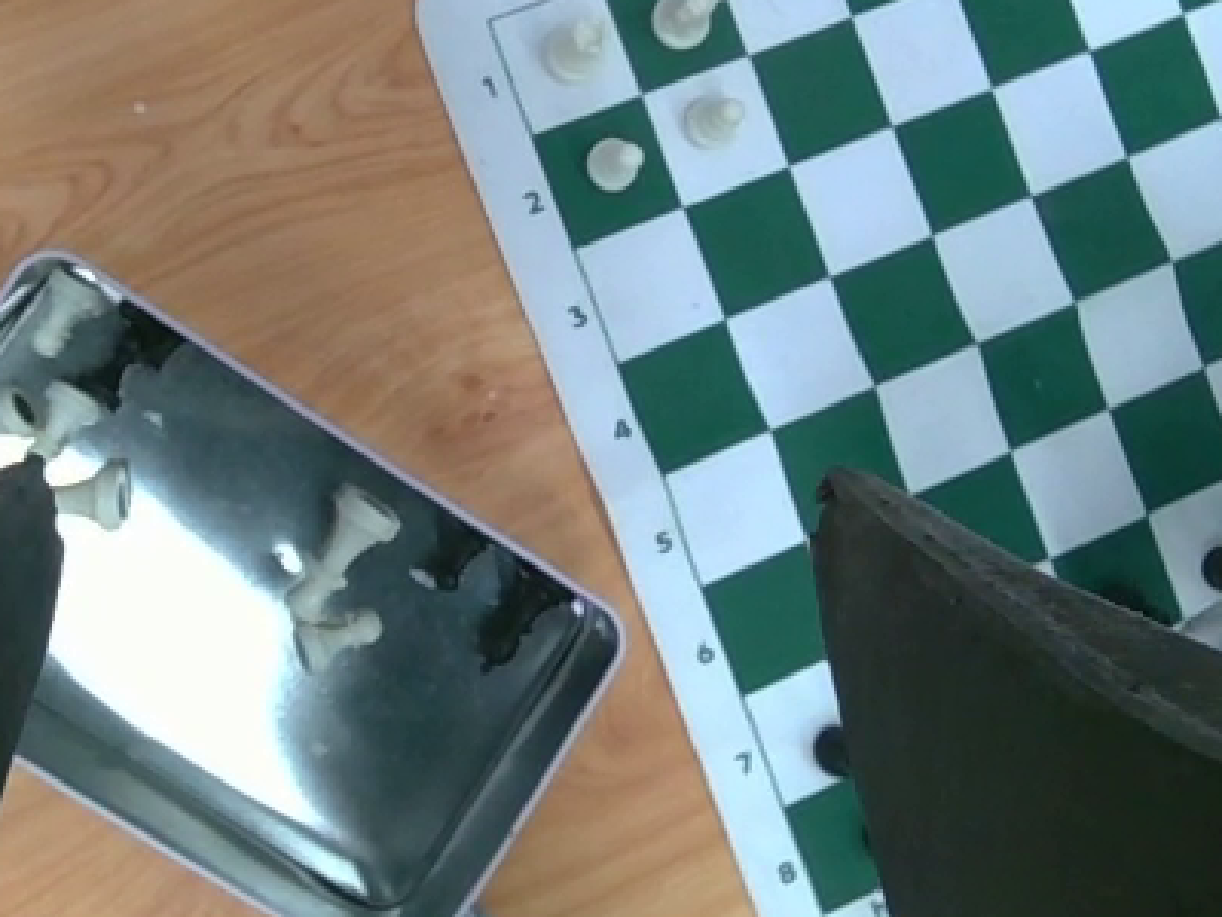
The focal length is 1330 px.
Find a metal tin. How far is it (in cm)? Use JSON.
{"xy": [340, 784], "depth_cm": 39.1}
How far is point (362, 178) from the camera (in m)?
0.398
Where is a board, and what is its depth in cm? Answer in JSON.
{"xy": [1086, 267], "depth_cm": 42.6}
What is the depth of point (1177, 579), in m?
0.428
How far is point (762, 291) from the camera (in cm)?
41.2
